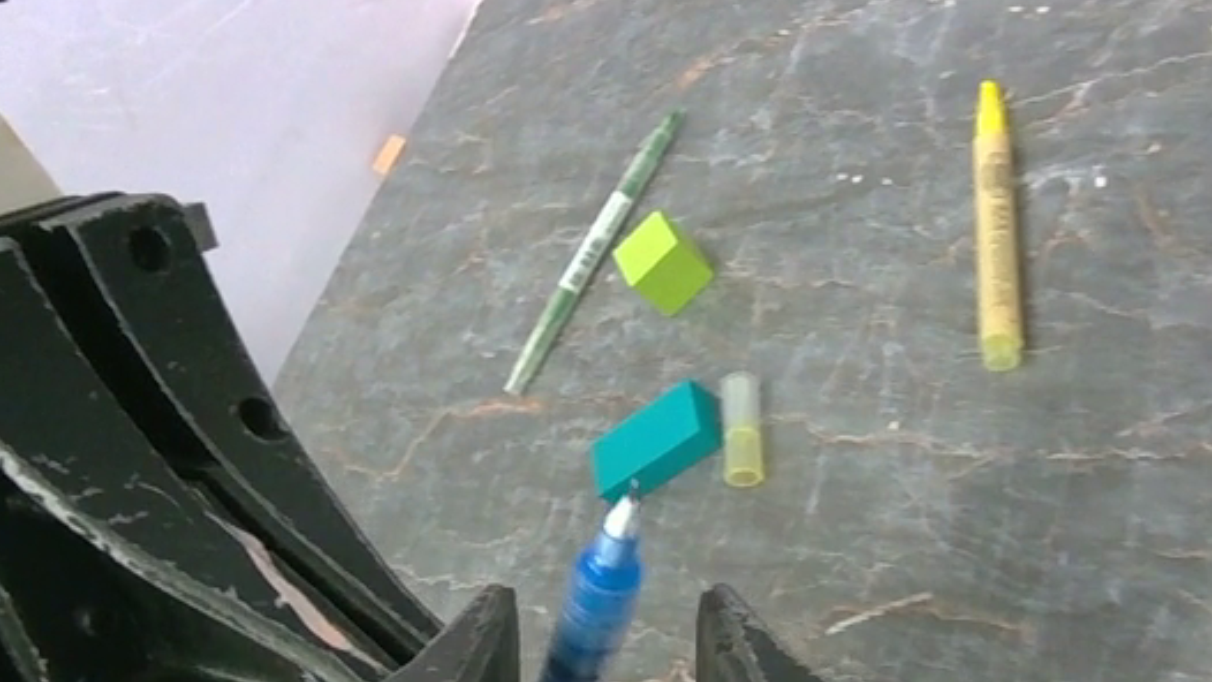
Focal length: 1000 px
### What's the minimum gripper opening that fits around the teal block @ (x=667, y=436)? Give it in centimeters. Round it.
3

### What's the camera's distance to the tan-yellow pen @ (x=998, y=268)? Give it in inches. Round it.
11

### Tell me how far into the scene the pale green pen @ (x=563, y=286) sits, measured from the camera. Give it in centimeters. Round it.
44

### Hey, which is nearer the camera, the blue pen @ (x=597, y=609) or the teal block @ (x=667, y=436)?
blue pen

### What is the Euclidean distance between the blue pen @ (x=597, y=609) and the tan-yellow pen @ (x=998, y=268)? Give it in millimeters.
213

